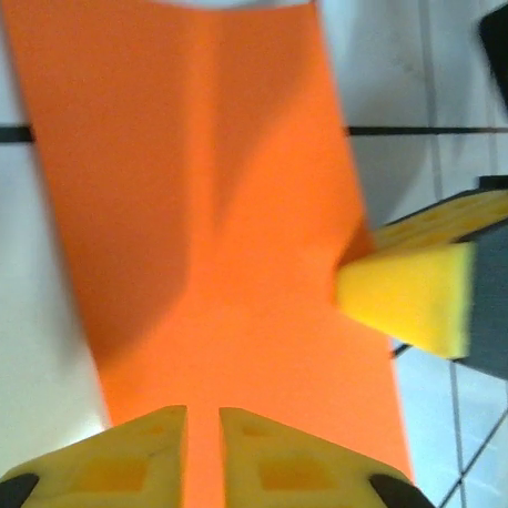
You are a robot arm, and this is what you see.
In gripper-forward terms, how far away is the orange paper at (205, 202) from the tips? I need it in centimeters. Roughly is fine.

5 cm

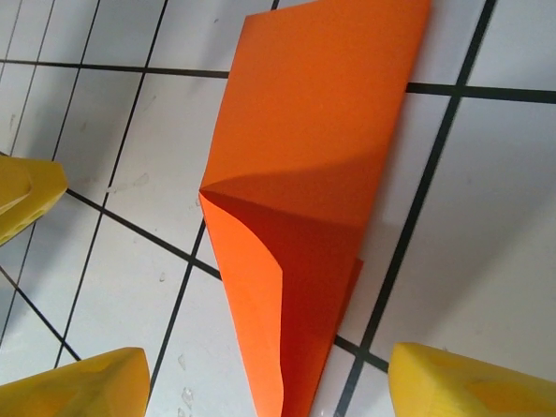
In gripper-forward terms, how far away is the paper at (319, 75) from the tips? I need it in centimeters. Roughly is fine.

11 cm

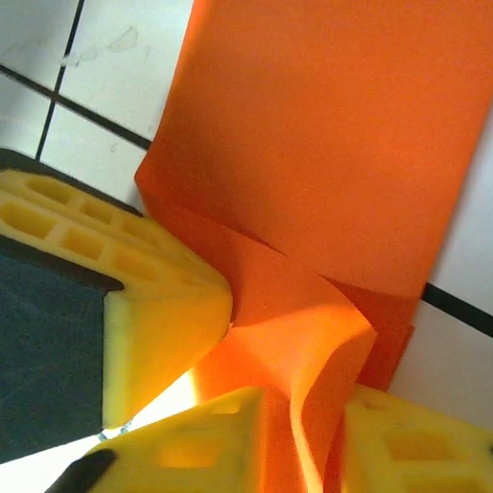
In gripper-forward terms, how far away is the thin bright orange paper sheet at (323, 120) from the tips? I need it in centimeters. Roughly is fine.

4 cm

